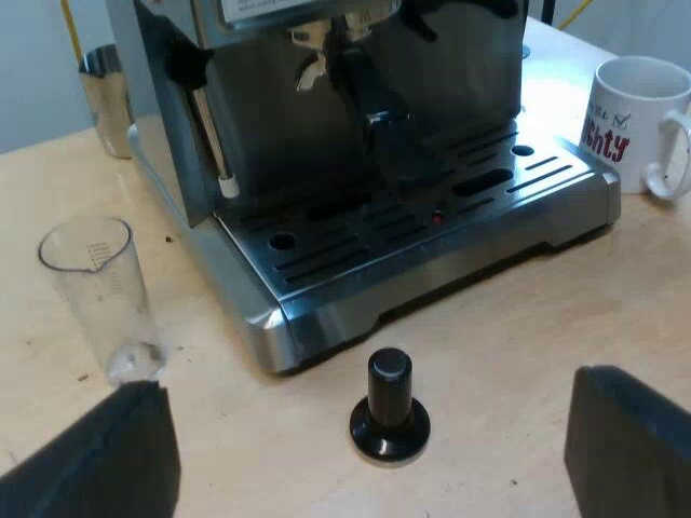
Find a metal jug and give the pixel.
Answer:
[105, 97]

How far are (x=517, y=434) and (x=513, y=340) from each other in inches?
3.09

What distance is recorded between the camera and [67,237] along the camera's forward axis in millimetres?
396

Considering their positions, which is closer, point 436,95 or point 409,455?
point 409,455

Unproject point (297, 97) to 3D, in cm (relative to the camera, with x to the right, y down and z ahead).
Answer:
(-4.0, -12.6, 46.5)

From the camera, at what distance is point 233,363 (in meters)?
0.45

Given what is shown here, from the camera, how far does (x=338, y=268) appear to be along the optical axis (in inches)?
17.40

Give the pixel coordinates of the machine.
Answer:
(356, 140)

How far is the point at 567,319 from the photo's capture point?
47.6 cm

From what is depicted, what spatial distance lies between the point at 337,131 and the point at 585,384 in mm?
413

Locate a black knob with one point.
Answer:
(389,405)

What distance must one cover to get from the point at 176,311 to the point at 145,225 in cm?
11.9

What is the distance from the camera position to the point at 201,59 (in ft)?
1.32

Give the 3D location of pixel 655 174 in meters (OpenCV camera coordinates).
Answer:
(0.258, -0.087, 0.565)

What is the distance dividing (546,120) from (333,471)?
18.27 inches

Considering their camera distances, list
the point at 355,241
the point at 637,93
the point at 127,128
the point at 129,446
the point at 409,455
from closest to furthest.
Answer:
the point at 129,446
the point at 409,455
the point at 355,241
the point at 637,93
the point at 127,128

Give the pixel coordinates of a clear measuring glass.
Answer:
[103,297]

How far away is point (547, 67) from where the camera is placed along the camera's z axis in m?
0.79

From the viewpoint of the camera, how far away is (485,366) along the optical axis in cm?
44.6

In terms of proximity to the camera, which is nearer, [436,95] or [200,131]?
[200,131]

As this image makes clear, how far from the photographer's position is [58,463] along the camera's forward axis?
8.6cm
